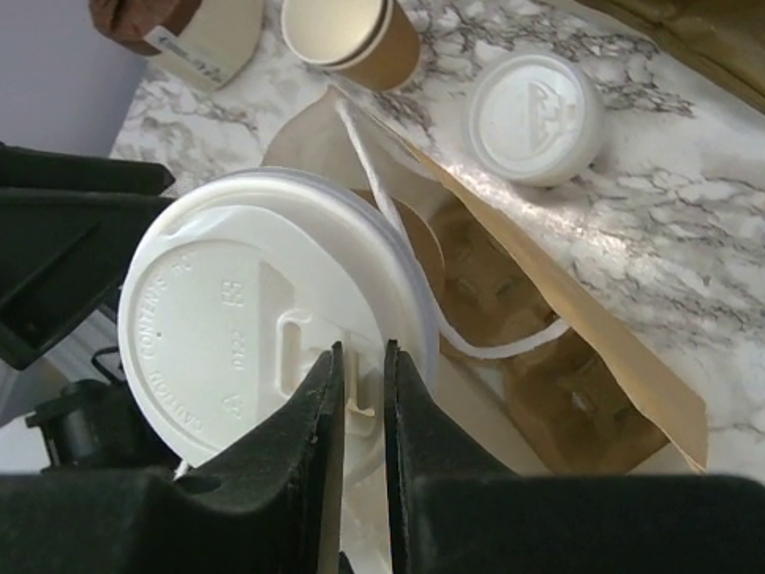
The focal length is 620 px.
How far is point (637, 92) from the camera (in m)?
0.46
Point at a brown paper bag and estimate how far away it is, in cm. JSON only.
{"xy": [595, 437], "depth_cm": 43.0}
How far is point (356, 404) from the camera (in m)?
0.15
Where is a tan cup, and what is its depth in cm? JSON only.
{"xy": [345, 24], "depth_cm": 45.7}
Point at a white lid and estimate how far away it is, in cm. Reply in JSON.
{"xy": [535, 108], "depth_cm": 44.5}
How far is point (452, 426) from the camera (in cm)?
9.6
